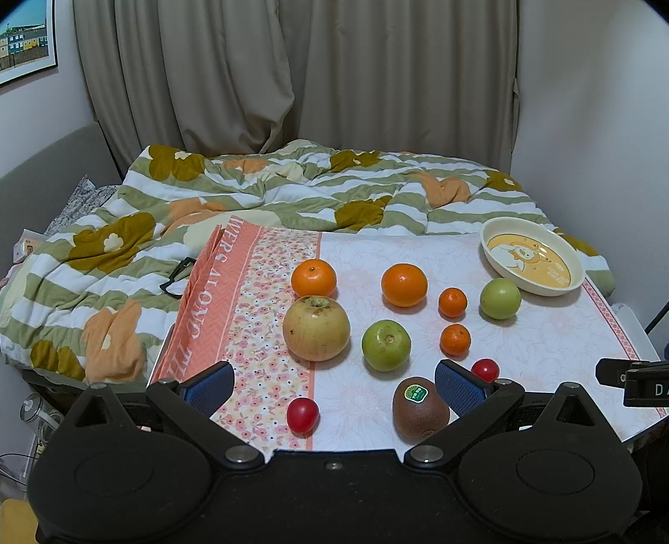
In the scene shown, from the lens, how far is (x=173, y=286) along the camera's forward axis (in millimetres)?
726

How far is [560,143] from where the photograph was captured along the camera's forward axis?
947 mm

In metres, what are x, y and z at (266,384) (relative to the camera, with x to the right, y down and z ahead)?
(-0.073, 0.120, 0.315)

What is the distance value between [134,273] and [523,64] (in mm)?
1790

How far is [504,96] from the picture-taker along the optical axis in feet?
3.954

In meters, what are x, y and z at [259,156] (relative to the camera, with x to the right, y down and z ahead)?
(-0.343, -0.534, 1.344)

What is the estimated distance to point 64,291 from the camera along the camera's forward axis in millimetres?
644

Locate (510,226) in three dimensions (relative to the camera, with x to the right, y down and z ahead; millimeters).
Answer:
(328, -90, 517)

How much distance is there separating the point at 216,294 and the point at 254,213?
1.657 ft

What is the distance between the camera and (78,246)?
72.3 cm

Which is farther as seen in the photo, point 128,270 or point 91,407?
point 128,270

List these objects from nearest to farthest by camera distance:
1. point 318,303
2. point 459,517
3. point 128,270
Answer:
1. point 459,517
2. point 318,303
3. point 128,270

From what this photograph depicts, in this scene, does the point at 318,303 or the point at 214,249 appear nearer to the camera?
the point at 318,303

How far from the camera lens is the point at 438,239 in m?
0.518

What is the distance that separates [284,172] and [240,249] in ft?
2.456

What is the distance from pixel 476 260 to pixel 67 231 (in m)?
1.142

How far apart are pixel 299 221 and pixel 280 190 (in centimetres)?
20.6

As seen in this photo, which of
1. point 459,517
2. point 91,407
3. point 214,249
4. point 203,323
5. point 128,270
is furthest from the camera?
point 128,270

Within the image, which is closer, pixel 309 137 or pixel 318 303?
pixel 318 303

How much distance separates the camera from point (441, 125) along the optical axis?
1424 millimetres

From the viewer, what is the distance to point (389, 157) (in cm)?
127.9

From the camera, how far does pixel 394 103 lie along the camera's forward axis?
1354mm

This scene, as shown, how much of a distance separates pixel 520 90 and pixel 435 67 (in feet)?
1.426
